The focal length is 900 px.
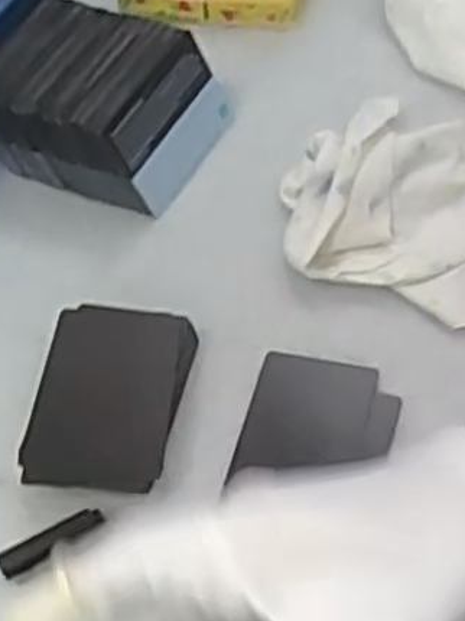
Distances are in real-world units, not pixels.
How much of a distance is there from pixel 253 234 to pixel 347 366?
0.328ft

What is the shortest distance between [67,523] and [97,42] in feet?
0.846

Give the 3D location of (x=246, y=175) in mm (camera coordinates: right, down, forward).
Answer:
(9, -70, 502)

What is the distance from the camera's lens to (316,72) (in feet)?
1.768

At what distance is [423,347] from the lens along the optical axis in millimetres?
412

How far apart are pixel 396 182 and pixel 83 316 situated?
167 mm

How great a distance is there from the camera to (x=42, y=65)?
490mm

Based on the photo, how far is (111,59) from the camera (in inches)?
19.34

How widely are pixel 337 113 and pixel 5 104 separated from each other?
0.173 metres

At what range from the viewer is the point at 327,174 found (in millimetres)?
460

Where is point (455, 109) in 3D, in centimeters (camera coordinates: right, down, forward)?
(12.1, -10.6, 49.9)

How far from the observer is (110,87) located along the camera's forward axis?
0.478 m

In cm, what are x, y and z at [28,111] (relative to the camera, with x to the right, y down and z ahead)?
(-9.7, -9.3, 47.4)

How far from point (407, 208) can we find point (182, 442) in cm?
16.4

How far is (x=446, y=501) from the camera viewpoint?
25.3 cm

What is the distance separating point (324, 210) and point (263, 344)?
74 millimetres

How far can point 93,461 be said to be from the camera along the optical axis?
0.390 metres

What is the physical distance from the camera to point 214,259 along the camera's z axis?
0.466m
